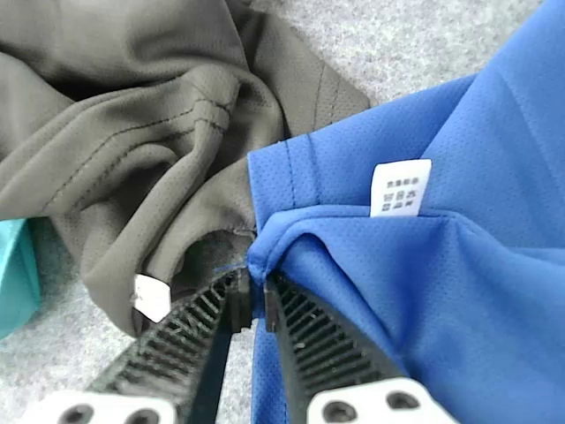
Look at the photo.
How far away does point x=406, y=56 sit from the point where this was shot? about 13.6 cm
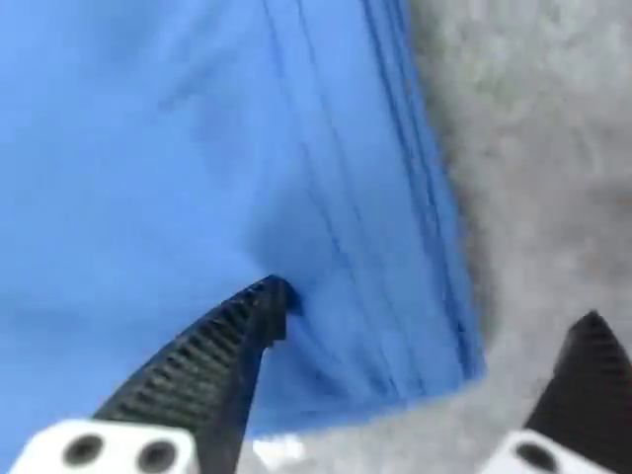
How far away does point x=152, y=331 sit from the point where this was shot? about 14.2 cm
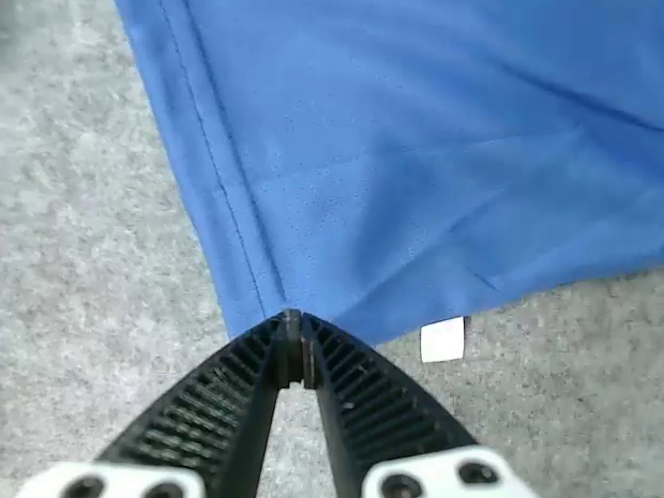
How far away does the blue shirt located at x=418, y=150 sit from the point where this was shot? about 15.2 cm
